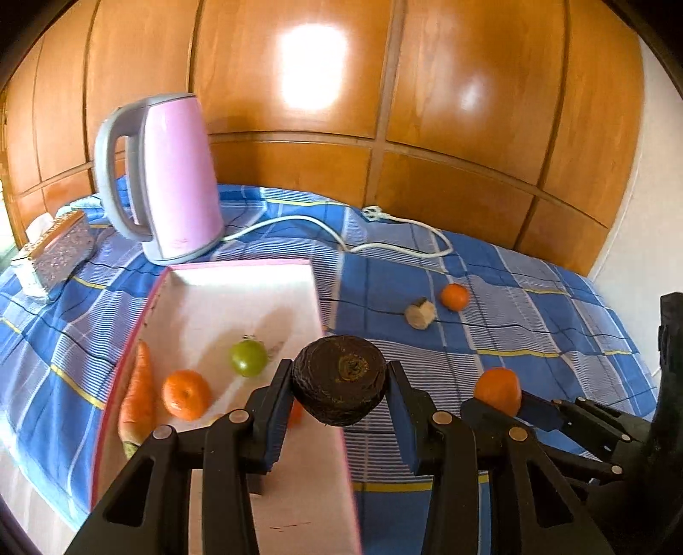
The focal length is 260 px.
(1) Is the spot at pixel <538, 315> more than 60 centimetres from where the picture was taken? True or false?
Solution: false
